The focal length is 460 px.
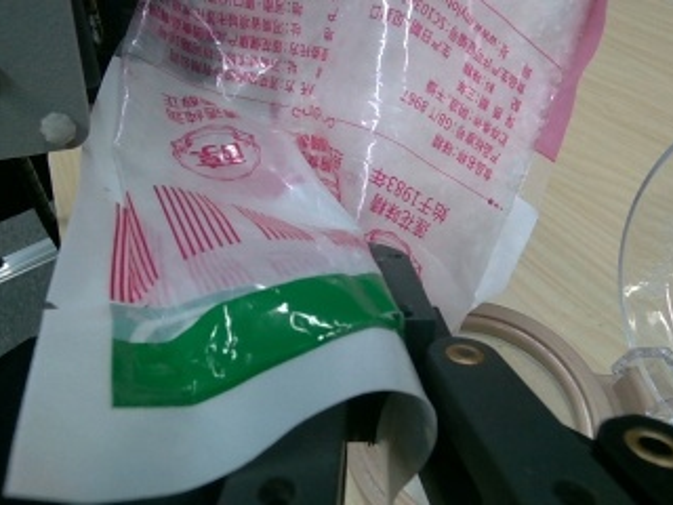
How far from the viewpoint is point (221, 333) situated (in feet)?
0.217

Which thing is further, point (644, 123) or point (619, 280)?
point (644, 123)

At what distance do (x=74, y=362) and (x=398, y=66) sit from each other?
0.110 meters

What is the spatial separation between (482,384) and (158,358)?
47 millimetres

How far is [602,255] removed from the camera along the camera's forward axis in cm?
27.1

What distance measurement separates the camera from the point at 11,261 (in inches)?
51.14

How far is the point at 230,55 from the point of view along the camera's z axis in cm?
11.7

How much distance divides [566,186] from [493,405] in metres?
0.286

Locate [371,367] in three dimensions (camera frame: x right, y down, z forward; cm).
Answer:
(0.5, 1.7, 6.8)

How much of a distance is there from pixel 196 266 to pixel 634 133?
361 mm

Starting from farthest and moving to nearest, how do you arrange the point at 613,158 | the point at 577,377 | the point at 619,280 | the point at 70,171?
the point at 70,171, the point at 613,158, the point at 619,280, the point at 577,377

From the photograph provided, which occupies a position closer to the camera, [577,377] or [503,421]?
[503,421]

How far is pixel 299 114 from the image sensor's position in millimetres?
123

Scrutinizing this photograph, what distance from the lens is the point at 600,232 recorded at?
0.282m

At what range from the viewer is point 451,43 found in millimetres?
145

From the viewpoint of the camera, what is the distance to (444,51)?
145 mm

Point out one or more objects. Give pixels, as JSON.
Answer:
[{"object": "green band", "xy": [245, 337]}]

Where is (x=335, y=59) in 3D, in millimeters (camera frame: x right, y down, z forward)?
(0, -53, 126)
